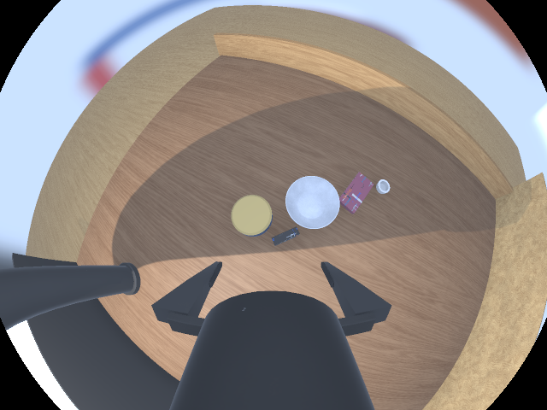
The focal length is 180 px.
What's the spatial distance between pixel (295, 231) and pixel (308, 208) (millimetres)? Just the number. 70
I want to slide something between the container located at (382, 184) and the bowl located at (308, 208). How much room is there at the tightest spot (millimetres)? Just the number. 119
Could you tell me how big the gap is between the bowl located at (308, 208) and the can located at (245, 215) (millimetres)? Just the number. 30
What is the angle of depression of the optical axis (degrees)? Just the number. 74
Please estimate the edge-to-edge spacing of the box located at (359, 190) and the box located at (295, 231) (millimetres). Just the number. 115
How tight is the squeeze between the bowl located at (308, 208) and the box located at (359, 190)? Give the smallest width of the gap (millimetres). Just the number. 12
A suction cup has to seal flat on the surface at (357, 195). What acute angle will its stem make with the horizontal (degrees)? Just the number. 90
